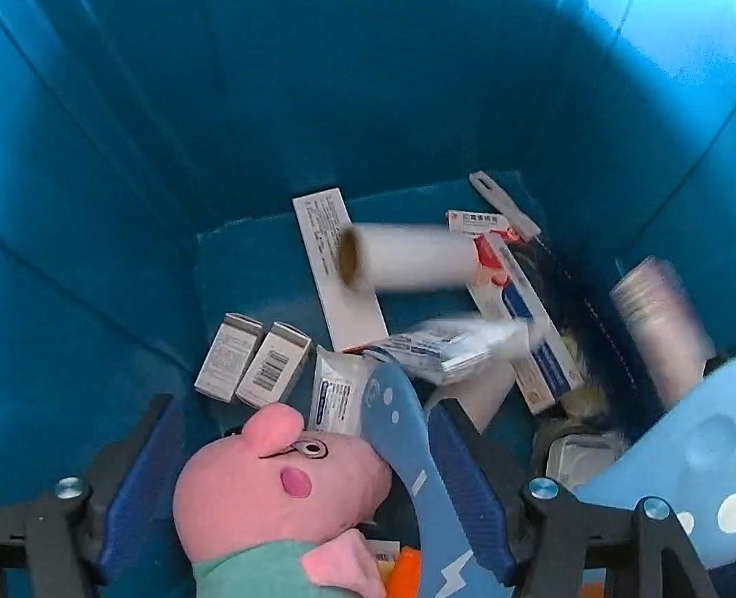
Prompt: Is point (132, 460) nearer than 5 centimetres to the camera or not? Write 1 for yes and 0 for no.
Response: 0

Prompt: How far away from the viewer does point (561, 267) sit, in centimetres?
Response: Approximately 31.4 centimetres.

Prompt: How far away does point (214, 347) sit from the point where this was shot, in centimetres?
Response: Maybe 29.0 centimetres.

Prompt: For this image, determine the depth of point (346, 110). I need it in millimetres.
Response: The camera is 275 millimetres from point (346, 110).

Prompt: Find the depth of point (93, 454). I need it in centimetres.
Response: The camera is 15.3 centimetres from point (93, 454).

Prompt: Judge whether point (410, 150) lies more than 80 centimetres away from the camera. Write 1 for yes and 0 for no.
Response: 0

